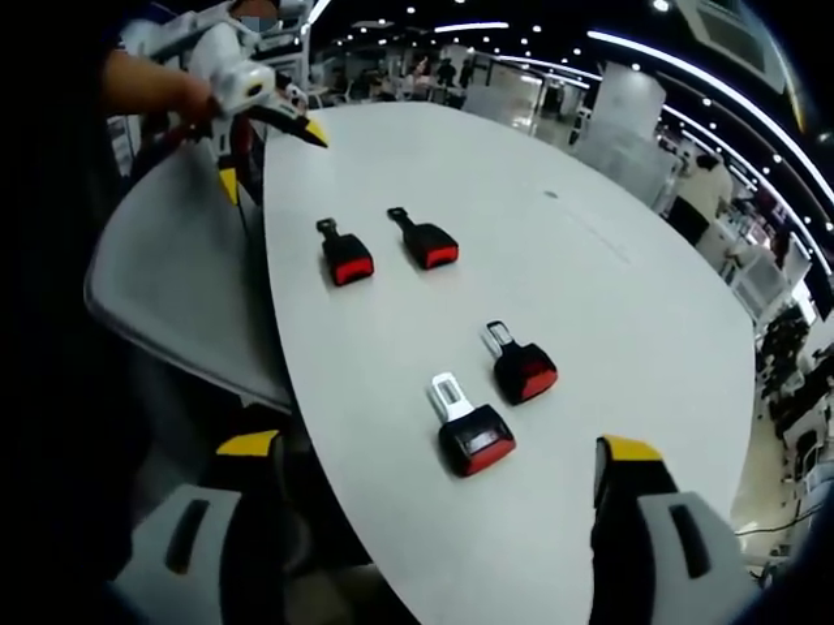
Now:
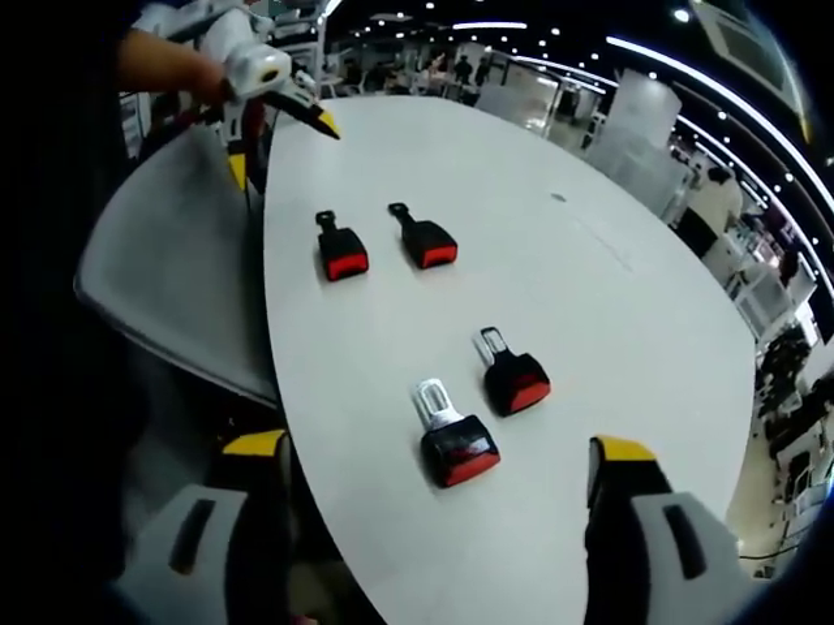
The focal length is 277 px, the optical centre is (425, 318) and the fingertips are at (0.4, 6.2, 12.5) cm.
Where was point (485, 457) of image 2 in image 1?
[501, 444]
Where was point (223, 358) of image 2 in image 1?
[236, 365]
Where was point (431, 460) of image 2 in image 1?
[449, 450]
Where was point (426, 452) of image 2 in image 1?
[444, 443]
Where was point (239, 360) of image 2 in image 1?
[251, 367]
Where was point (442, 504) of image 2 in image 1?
[461, 493]
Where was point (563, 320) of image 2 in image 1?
[564, 311]
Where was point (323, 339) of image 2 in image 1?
[335, 342]
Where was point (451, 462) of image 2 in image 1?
[470, 450]
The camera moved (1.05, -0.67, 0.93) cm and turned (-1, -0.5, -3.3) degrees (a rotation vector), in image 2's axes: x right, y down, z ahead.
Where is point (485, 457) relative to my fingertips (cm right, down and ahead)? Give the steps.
In image 1: (501, 444)
Lens distortion: too large to triangulate
Estimated depth ≈ 18.7 cm
Right of the camera ≈ 4.5 cm
Down from the camera ≈ 10.5 cm
From the fingertips = (right, down, depth) - fingertips = (4.5, 10.5, 18.7) - (0.4, 6.2, 12.5) = (4.1, 4.3, 6.2) cm
Between the fingers? no
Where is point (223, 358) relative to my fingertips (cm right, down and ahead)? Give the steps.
In image 1: (236, 365)
Lens distortion: too large to triangulate
Estimated depth ≈ 19.6 cm
Right of the camera ≈ -18.0 cm
Down from the camera ≈ 3.6 cm
From the fingertips = (right, down, depth) - fingertips = (-18.0, 3.6, 19.6) - (0.4, 6.2, 12.5) = (-18.4, -2.6, 7.1) cm
Between the fingers? no
